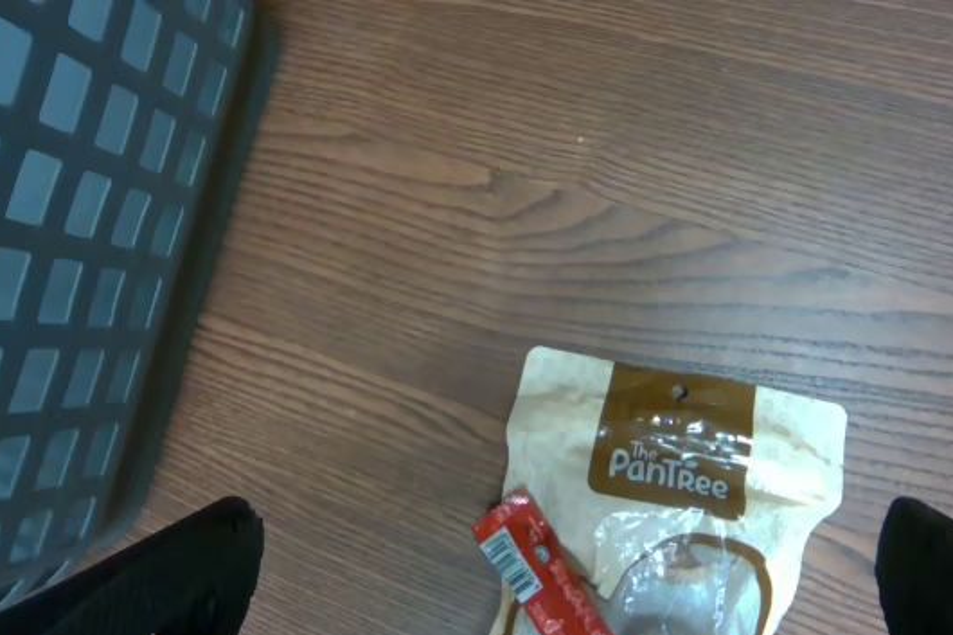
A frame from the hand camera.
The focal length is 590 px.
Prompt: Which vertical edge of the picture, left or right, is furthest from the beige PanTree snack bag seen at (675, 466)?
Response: Left

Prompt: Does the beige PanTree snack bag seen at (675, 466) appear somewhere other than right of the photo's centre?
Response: No

